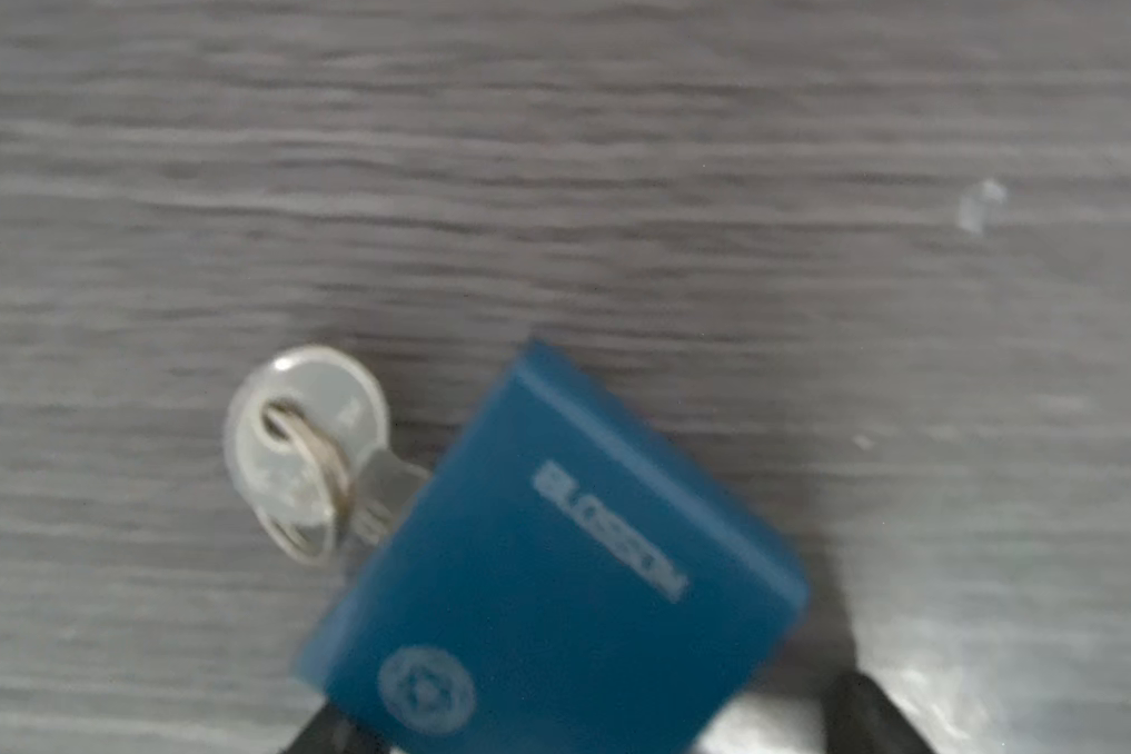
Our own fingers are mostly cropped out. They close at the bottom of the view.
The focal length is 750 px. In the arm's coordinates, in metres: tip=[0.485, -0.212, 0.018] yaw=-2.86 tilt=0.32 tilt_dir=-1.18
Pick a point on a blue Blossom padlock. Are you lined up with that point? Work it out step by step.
Blue Blossom padlock: at (544, 585)
Where the gripper would land: (592, 729)
Offset right in the picture ≈ -0.004 m
Offset up in the picture ≈ 0.025 m
Picture right, in the arm's axes = (cos(yaw), sin(yaw)) = (cos(-2.86), sin(-2.86)) = (-0.961, -0.278)
Picture up, in the arm's axes = (-sin(yaw), cos(yaw)) = (0.278, -0.961)
Move = offset right * picture right + offset up * picture up = -0.004 * (-0.961, -0.278) + 0.025 * (0.278, -0.961) = (0.011, -0.023) m
New position = tip + move = (0.485, -0.212) + (0.011, -0.023) = (0.496, -0.235) m
Distance to move = sqrt(0.011^2 + (-0.023)^2) = 0.025 m
Lined up (within 0.02 m)? 0.025 >= 0.02, so no
